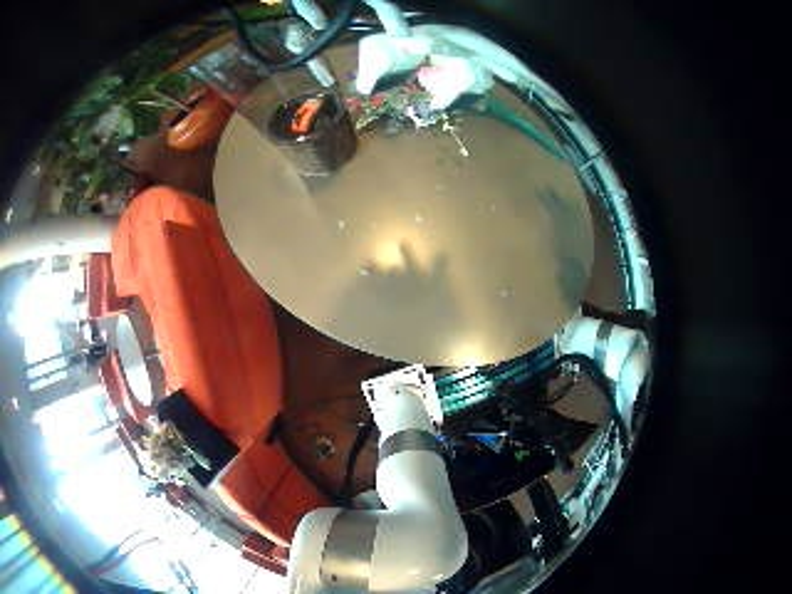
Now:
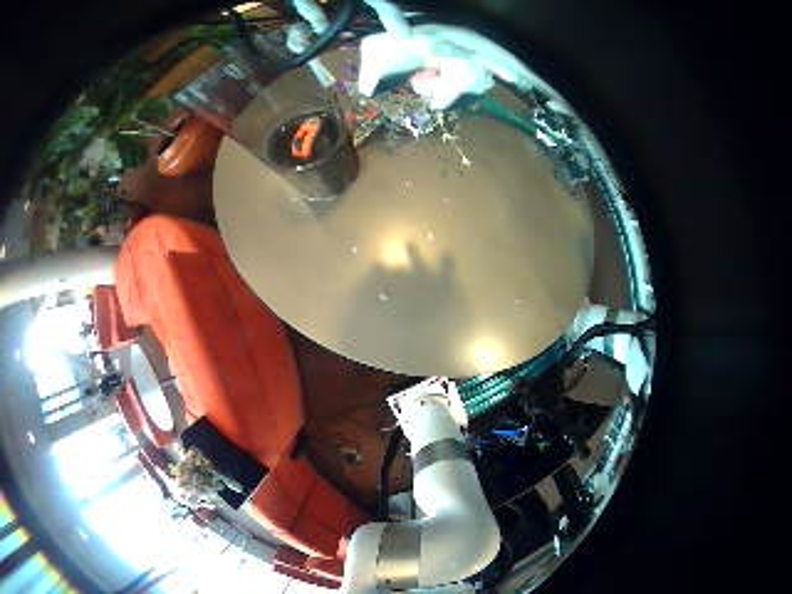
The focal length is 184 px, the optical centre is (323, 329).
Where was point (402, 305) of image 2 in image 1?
[386, 287]
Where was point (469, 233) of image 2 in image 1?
[462, 224]
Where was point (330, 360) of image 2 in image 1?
[313, 342]
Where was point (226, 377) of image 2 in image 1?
[208, 352]
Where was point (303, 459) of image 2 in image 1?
[277, 444]
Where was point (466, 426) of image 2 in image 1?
[440, 424]
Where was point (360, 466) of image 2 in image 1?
[333, 457]
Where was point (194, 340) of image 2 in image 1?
[179, 311]
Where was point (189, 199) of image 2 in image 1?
[193, 174]
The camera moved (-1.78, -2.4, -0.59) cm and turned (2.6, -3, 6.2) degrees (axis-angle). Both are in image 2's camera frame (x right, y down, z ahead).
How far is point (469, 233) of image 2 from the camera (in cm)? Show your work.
Match in image 1: (462, 224)
Lens distortion: too large to triangulate
Estimated depth: about 20.4 cm
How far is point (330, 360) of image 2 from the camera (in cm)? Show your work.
Match in image 1: (313, 342)
Lens distortion: small
Corrected for the turn = (313, 342) rotated by (-2.6, 3, -6.2) degrees = (325, 351)
Shift in y = 351 - 360 = -9 px, too small to triangulate
Estimated depth: about 103.7 cm
